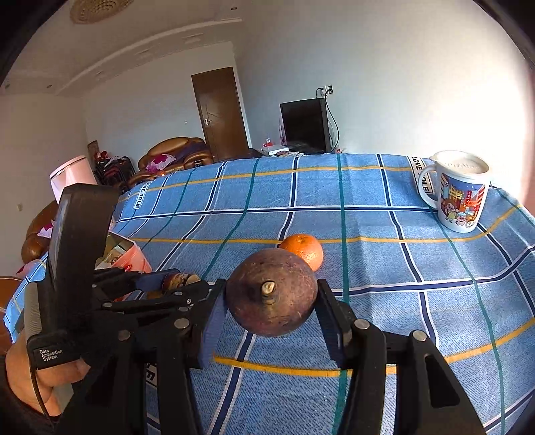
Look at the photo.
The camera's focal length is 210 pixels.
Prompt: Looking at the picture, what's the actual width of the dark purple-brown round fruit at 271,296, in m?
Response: That'd be about 0.047 m.

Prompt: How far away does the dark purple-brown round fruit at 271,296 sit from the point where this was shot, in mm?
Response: I'd estimate 89 mm.

